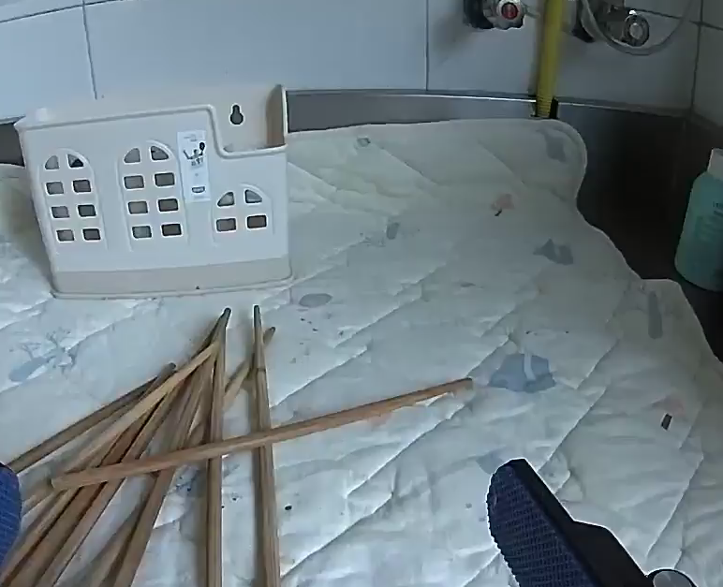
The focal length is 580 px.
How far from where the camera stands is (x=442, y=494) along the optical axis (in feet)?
0.877

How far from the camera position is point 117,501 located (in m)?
0.252

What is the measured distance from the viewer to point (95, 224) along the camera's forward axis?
1.264ft

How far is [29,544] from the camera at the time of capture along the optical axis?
218mm

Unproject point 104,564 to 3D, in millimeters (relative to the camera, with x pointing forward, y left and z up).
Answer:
(216, 109, -121)

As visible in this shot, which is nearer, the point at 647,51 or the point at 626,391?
the point at 626,391

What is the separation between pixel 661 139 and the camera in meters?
0.569

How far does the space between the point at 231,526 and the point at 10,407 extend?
6.57 inches

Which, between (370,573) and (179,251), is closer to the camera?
(370,573)

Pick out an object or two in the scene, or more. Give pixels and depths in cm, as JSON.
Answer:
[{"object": "mat", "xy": [438, 323], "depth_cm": 39.8}, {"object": "teal bottle", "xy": [715, 221], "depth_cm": 44.4}, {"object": "holder", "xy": [156, 201], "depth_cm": 38.4}]

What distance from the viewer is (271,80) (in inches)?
20.93

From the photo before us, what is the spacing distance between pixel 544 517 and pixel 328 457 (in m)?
0.211

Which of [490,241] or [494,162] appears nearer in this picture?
[490,241]

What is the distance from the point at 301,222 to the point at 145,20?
251mm

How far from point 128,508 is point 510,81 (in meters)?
0.518

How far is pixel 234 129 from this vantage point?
0.426 m

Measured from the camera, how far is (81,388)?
0.322 metres

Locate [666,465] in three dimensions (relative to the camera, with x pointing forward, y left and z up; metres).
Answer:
(0.281, -0.175, -0.092)
